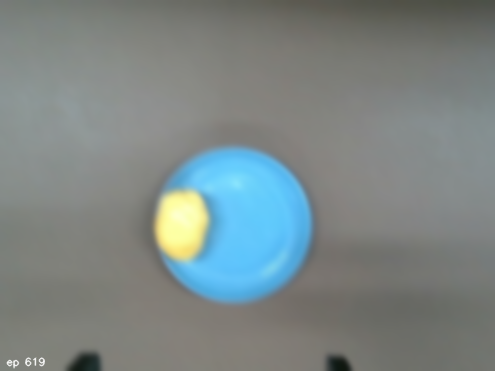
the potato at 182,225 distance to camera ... 452 millimetres.
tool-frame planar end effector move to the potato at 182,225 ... 56 millimetres to the left, 25 millimetres up.
